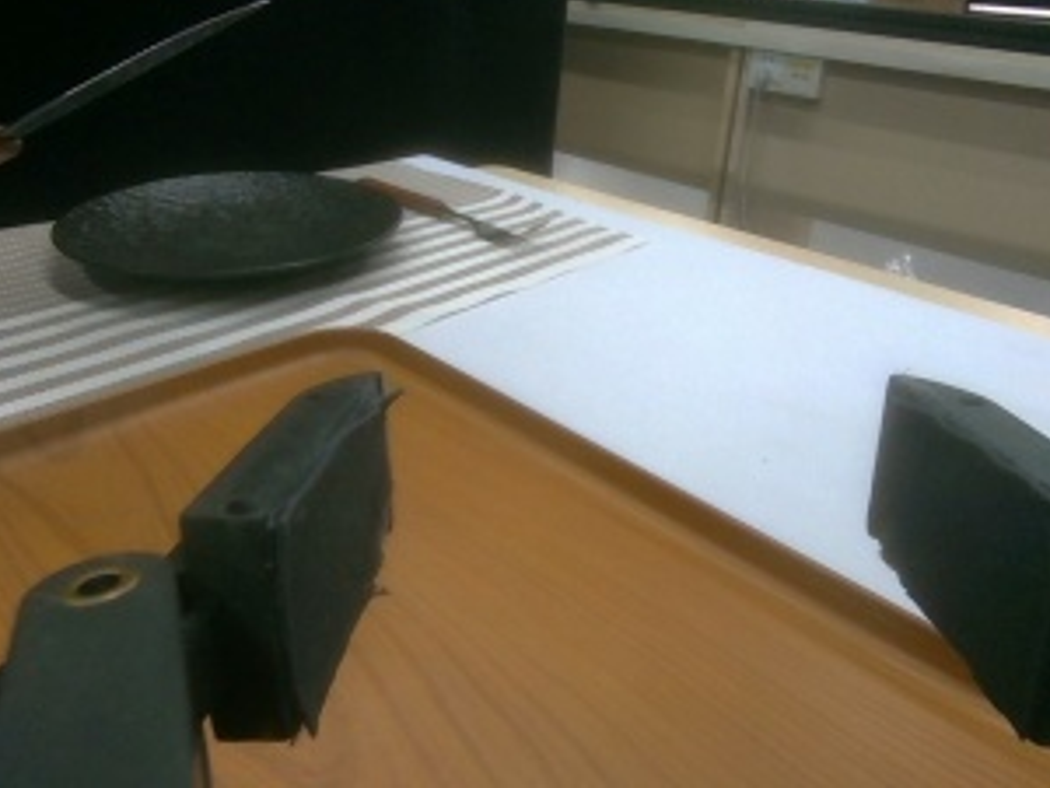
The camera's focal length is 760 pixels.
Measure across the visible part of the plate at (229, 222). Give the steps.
True size ≈ 20.3 cm
Edges: (54, 227), (393, 227)
Apparent size = 393 − 54 = 339 px
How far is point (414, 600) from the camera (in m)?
0.24
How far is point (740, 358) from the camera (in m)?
0.41
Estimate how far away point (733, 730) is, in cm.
20.3
